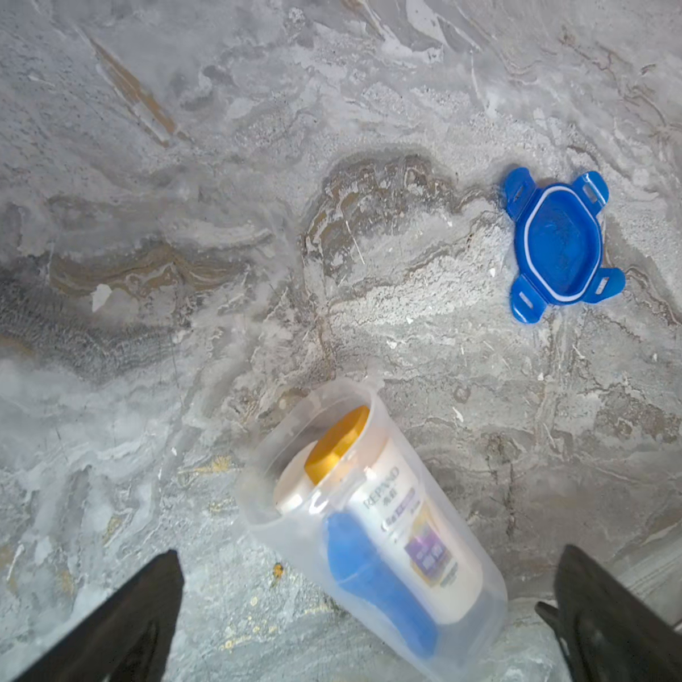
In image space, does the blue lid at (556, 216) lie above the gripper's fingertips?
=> Yes.
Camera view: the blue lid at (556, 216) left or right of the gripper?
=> Hmm, right.
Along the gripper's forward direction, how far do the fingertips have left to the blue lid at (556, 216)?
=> The blue lid at (556, 216): 9.4 in.
